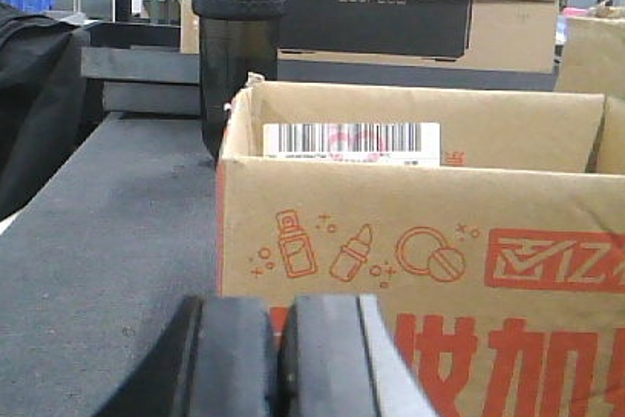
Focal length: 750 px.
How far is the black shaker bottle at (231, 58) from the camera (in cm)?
73.1
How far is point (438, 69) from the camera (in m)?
0.941
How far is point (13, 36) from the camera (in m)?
1.061
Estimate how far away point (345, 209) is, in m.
0.261
